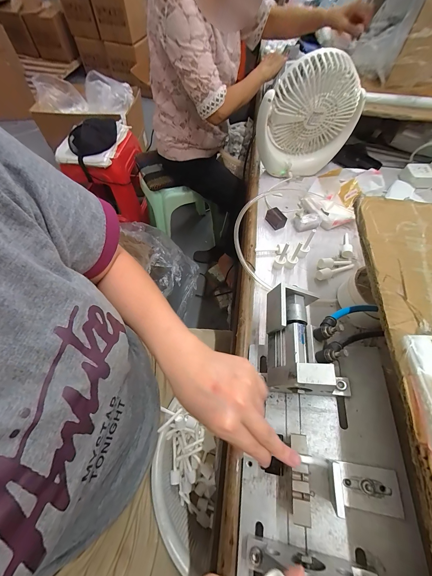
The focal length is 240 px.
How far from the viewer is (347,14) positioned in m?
0.636

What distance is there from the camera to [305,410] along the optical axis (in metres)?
0.283

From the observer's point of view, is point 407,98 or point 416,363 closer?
point 416,363

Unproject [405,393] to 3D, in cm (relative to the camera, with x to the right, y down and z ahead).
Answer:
(15.6, 8.7, 19.6)

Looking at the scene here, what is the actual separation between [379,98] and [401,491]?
681 millimetres

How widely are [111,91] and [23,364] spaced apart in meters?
1.564

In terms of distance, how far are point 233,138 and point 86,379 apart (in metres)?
1.011

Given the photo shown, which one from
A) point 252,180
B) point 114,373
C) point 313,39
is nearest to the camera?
point 114,373

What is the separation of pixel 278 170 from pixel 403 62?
12.85 inches

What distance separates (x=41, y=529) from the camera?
0.165 metres

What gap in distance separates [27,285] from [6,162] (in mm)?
91

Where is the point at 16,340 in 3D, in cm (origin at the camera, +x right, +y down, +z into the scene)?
(-14.0, 3.7, 16.8)

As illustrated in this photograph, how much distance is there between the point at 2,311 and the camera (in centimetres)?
15.9

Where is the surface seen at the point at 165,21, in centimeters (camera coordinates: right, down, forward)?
(-11.9, -62.9, 56.2)

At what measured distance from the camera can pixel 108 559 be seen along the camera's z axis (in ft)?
1.104

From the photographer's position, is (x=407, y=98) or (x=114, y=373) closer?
(x=114, y=373)

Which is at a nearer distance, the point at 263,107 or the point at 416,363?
the point at 416,363

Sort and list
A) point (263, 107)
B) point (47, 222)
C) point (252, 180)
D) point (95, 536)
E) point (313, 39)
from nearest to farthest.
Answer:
1. point (47, 222)
2. point (95, 536)
3. point (263, 107)
4. point (252, 180)
5. point (313, 39)

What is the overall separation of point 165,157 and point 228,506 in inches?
37.81

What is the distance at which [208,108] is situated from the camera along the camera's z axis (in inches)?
25.29

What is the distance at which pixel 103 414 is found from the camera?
0.721ft

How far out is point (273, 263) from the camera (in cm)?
43.2

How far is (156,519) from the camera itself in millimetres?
383
